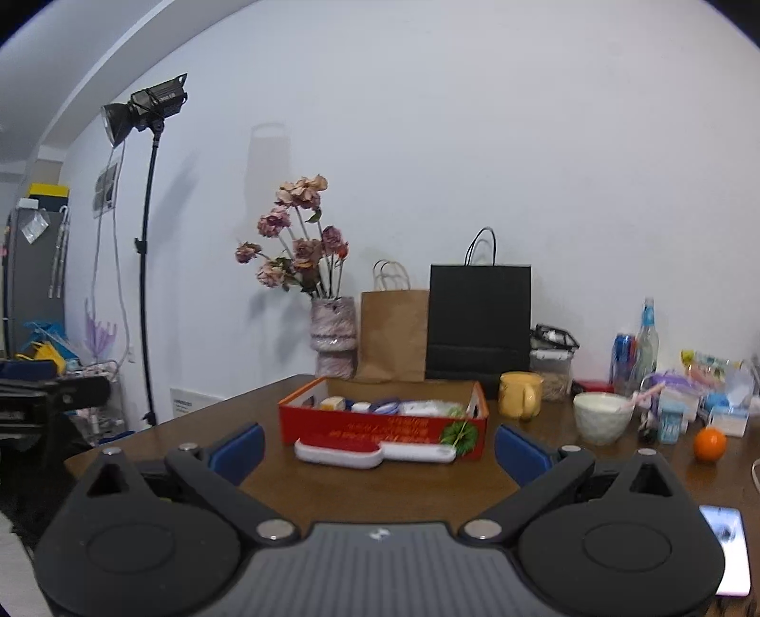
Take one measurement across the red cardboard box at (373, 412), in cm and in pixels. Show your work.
Real span ≈ 32.2 cm
Endpoints: (278, 405), (487, 421)
Apparent span = sqrt((487 - 278)^2 + (421 - 405)^2) = 210 px
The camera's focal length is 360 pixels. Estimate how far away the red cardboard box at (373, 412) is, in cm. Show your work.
Distance from the camera = focal length * real span / apparent span = 360 * 32.2 / 210 = 55.2 cm
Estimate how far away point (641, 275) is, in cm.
74.7
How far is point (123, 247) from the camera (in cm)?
149.9
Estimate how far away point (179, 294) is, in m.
1.33
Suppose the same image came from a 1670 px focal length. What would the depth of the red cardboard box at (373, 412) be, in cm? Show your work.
Distance from the camera = focal length * real span / apparent span = 1670 * 32.2 / 210 = 256.1 cm
